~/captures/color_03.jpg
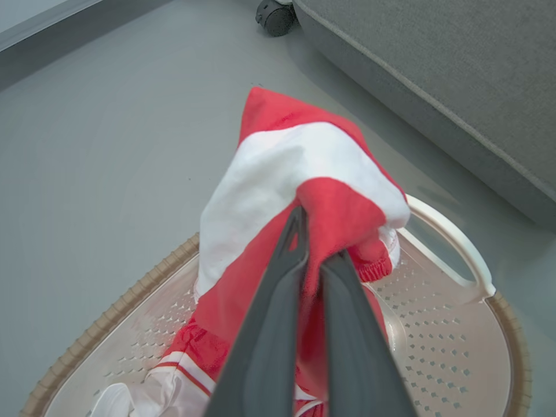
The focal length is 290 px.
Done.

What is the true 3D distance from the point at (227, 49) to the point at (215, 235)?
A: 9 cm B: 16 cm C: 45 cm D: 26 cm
C
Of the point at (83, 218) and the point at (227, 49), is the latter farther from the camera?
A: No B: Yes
B
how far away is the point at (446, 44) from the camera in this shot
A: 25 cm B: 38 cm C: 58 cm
A
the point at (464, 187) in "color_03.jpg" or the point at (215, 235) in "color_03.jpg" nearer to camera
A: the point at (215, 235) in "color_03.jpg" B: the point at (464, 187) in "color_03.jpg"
A
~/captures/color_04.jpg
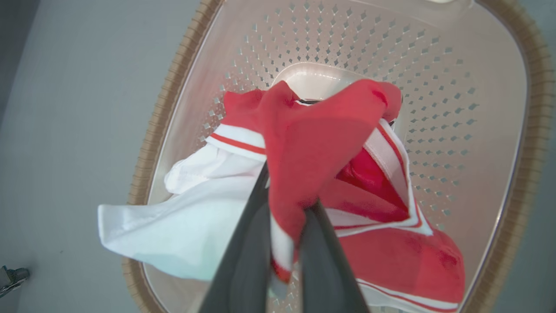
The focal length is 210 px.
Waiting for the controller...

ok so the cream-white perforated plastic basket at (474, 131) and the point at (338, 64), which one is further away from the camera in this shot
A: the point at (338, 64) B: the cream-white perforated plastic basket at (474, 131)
A
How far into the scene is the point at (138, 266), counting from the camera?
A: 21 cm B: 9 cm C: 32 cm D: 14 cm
D
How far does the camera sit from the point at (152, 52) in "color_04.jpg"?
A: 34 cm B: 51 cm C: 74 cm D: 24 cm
A
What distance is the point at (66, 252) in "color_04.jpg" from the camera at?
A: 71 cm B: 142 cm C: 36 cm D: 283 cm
C
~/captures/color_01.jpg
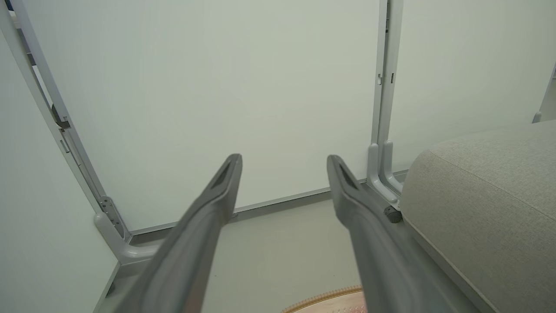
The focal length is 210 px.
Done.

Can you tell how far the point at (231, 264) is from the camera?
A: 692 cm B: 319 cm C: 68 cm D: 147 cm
C
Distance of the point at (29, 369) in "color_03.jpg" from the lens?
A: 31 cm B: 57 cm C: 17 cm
A
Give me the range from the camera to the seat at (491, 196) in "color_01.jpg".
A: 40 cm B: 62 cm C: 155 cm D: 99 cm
A
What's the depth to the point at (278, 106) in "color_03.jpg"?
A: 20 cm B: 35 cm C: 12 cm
C
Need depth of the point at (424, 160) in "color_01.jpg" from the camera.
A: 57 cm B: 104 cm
A
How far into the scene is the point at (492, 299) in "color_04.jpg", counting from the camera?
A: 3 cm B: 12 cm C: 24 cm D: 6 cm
B
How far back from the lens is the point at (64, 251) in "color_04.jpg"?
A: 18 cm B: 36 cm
B
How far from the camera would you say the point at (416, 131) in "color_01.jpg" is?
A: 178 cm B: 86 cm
B
